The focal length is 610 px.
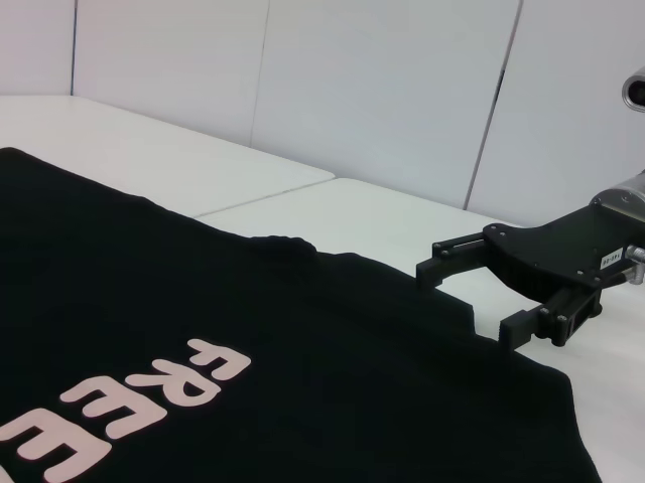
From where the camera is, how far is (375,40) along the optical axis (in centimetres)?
87.3

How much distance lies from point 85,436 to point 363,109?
0.70 meters

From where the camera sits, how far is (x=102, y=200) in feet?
2.00

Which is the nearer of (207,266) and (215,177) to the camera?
(207,266)

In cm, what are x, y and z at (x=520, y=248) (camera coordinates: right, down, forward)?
(13.0, 0.2, 39.0)

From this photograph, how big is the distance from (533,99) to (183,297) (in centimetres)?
57.7

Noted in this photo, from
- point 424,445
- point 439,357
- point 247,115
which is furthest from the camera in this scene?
point 247,115

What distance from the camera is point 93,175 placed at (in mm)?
692

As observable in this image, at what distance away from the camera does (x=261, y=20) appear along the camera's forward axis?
0.93 m

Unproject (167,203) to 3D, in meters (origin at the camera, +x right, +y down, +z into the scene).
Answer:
(-0.157, -0.044, 0.653)

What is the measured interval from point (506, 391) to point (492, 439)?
0.05 m

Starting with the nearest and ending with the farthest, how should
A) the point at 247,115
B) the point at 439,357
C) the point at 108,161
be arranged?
the point at 439,357, the point at 108,161, the point at 247,115

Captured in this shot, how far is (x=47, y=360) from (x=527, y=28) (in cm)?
70.3

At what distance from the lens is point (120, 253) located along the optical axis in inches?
19.76

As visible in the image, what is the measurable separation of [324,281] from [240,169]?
37.9cm

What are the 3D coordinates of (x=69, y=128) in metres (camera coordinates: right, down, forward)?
(-0.347, -0.165, 0.872)

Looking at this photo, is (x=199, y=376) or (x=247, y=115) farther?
(x=247, y=115)

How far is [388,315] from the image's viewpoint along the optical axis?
1.533 feet

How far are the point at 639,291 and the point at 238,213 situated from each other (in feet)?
1.43

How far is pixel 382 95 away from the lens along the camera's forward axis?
0.89 meters

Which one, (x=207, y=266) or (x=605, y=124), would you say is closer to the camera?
(x=207, y=266)

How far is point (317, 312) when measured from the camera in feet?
1.49

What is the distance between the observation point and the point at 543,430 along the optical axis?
1.192 ft
